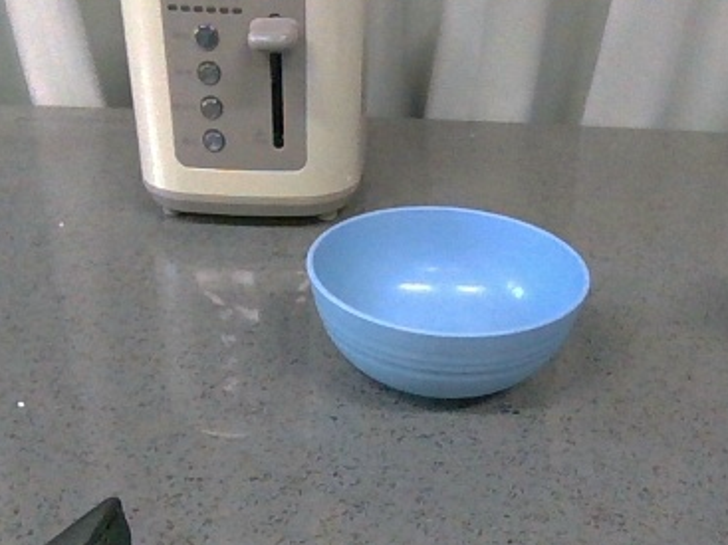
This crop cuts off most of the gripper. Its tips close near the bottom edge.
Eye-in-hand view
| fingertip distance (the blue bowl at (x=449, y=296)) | 34.6 cm |
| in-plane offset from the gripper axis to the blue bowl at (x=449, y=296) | right by 3.1 cm, down by 12.0 cm |
